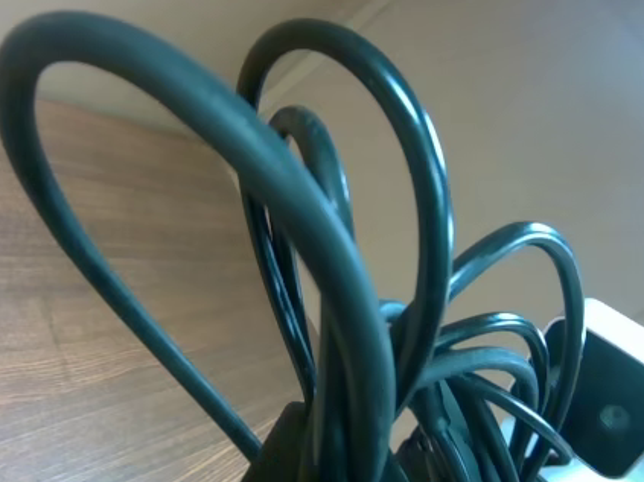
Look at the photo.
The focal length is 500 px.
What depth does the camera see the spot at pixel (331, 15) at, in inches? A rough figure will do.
33
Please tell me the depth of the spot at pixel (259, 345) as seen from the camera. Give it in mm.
735
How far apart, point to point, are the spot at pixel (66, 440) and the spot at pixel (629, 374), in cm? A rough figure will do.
45
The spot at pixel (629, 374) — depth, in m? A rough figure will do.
0.15
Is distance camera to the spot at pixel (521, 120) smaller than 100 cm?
Yes
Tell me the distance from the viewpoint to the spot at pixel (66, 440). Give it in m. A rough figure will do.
0.43
